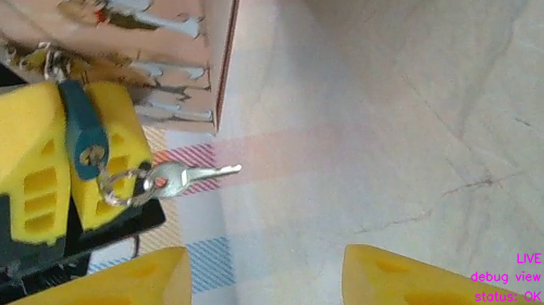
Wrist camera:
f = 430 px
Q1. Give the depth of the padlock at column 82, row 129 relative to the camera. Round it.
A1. About 13 centimeters

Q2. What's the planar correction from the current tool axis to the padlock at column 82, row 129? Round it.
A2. Left 6 centimeters, then up 1 centimeter

